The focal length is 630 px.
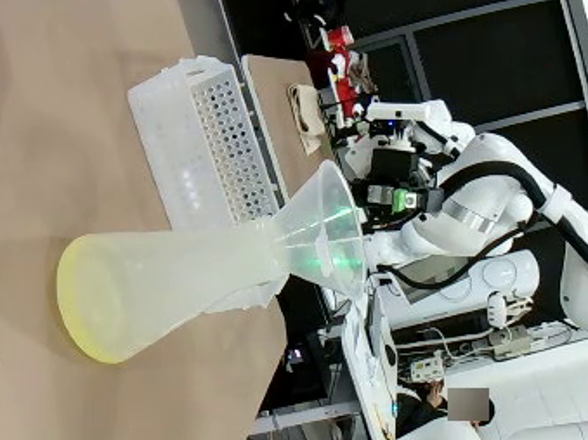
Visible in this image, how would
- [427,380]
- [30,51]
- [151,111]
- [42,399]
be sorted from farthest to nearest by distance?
[427,380]
[151,111]
[30,51]
[42,399]

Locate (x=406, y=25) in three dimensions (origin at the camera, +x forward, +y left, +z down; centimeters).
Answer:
(463.7, -83.0, -151.9)

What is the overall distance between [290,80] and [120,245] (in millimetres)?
1963

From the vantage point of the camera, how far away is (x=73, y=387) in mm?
432

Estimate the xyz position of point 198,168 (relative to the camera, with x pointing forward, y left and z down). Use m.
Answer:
(0.666, 0.102, -0.056)

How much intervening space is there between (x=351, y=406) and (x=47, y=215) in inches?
69.63

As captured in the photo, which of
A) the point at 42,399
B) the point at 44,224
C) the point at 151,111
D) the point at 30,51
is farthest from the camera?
the point at 151,111

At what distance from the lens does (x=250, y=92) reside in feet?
5.85

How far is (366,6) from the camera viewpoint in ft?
15.29

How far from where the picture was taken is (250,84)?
5.838 feet

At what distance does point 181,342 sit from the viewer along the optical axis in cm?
62.9

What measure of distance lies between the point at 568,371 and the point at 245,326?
435.8 centimetres

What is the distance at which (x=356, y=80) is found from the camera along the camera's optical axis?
168.92 inches

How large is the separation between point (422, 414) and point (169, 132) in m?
3.41

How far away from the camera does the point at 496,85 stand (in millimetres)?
4656

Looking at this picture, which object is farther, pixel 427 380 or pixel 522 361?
pixel 522 361

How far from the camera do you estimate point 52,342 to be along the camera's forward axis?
0.43 meters

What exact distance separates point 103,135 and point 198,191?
0.13 m

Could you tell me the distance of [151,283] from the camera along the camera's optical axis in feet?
1.45

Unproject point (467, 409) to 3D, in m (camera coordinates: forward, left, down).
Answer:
(3.980, -1.163, 1.276)

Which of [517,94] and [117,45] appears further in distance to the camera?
[517,94]

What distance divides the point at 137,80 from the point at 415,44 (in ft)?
14.04

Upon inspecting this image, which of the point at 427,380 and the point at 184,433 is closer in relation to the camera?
the point at 184,433
